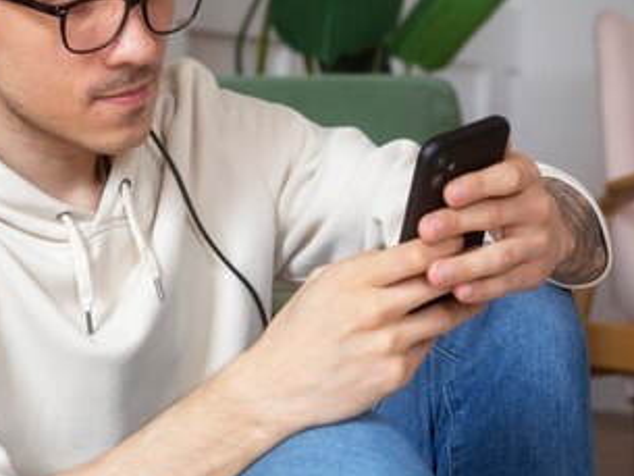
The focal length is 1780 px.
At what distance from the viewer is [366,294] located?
995mm

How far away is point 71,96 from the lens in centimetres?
113

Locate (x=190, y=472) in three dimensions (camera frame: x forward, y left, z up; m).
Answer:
(0.97, 0.07, -0.13)

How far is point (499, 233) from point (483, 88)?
3050 millimetres

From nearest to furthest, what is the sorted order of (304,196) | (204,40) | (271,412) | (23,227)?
(271,412)
(23,227)
(304,196)
(204,40)

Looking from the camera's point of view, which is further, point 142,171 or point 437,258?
point 142,171

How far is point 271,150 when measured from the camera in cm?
138

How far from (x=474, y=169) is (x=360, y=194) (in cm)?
28

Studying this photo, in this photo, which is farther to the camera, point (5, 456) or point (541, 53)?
point (541, 53)

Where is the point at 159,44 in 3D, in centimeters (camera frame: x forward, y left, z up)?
(113, 10, 12)

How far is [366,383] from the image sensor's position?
39.3 inches

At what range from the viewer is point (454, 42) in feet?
9.58

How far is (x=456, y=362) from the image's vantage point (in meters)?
1.29

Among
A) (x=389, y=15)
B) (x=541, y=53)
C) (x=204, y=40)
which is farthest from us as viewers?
(x=541, y=53)

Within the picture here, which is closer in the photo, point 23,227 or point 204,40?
point 23,227

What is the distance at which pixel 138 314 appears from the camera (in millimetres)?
1181

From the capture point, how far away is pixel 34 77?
44.8 inches

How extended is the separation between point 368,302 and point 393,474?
0.32 feet

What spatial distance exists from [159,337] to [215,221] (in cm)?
13

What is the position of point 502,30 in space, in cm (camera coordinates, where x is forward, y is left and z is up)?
(423, -44, 49)

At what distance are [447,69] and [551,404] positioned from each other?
9.13ft

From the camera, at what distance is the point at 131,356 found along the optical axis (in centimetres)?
116

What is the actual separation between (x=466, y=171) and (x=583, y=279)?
294mm
